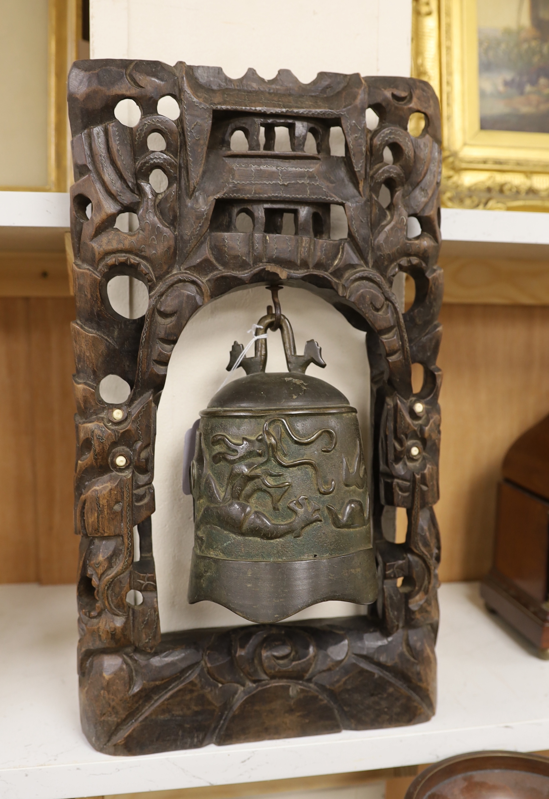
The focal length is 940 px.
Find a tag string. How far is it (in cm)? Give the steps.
Location: (245, 351)
Edge pixels: (219, 390), (260, 325)
Span in pixels = sqrt((260 - 219)**2 + (390 - 325)**2) = 77 px
True span ~ 5.9 cm
Depth = focal length * true span / span in pixels = 940 * 5.9 / 77 = 72.0 cm
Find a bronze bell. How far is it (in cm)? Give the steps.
Location: (280, 490)
Edge pixels: (277, 308), (284, 617)
Span in pixels = sqrt((284 - 277)**2 + (617 - 308)**2) = 309 px
True span ~ 22.3 cm
Depth = focal length * true span / span in pixels = 940 * 22.3 / 309 = 67.8 cm
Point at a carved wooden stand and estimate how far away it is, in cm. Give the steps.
Location: (179, 285)
Edge pixels: (241, 741), (251, 74)
Span in pixels = sqrt((251 - 241)**2 + (741 - 74)**2) = 667 px
True span ~ 49.9 cm
Depth = focal length * true span / span in pixels = 940 * 49.9 / 667 = 70.3 cm
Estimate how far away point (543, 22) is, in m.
0.900
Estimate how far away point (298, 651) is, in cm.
74.0
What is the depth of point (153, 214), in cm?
67.8
